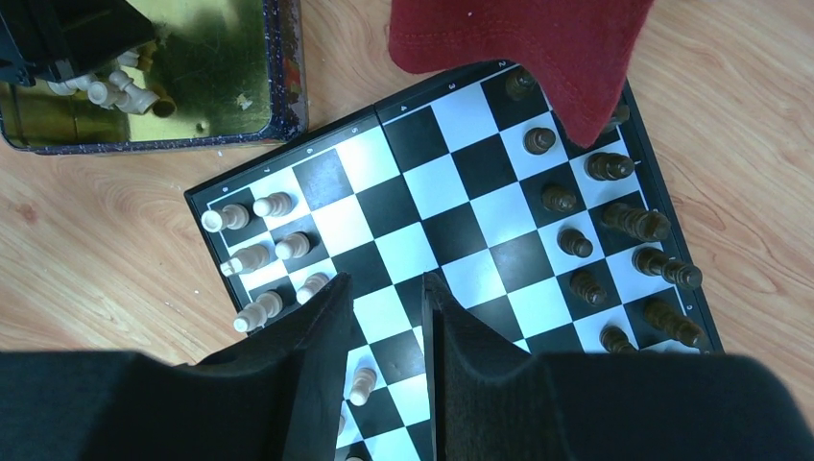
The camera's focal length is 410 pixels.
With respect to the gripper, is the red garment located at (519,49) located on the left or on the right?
Right

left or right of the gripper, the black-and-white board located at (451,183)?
Right

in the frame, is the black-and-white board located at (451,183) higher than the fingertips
Yes

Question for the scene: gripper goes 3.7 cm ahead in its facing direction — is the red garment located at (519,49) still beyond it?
Yes

